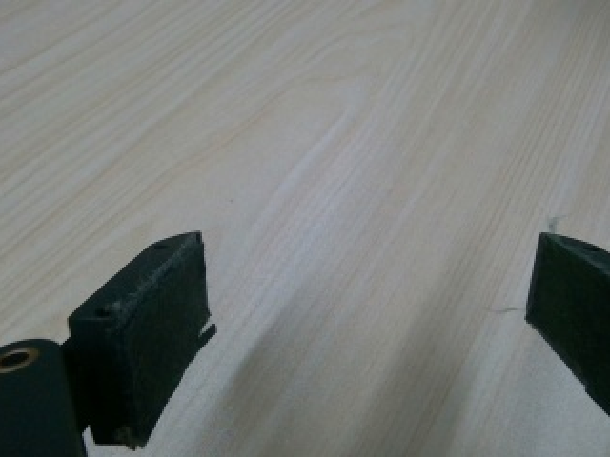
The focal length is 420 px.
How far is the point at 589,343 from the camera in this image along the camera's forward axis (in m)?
0.07

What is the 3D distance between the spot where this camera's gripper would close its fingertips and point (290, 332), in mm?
34

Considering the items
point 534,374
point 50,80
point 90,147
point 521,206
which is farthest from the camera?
point 50,80

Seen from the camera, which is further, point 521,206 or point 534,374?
point 521,206

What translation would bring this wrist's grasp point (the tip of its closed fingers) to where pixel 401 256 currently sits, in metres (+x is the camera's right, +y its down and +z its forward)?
(0.015, 0.002, 0.024)

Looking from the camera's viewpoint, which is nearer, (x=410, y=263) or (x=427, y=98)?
(x=410, y=263)

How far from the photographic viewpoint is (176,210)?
0.490 ft

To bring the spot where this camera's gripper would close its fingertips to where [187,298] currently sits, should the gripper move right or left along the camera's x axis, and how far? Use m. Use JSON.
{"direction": "left", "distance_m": 0.041}

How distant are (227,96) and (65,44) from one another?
0.09m

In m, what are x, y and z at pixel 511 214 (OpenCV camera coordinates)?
(0.074, -0.005, 0.144)

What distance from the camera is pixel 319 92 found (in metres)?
0.18

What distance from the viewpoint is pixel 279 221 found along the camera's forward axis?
0.14 m

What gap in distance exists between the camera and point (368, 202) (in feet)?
0.48

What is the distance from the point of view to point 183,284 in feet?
0.27

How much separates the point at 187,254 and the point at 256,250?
0.180ft

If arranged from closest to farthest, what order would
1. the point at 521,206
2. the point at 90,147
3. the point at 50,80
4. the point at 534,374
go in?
1. the point at 534,374
2. the point at 521,206
3. the point at 90,147
4. the point at 50,80

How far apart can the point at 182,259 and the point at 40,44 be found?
0.589ft

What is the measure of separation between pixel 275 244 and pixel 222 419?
55 millimetres

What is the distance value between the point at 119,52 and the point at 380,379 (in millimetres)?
183

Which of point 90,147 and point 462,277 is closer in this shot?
point 462,277

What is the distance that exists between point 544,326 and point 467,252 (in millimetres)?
52

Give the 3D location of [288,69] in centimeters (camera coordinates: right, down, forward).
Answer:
(-0.7, -7.1, 18.6)

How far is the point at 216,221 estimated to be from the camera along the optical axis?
0.480ft

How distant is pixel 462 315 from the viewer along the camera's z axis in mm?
126

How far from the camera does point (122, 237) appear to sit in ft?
0.47

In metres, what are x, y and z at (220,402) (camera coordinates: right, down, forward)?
(-0.023, 0.048, 0.116)

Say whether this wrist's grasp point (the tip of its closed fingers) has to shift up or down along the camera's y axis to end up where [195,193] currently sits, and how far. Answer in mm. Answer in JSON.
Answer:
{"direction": "up", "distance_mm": 20}
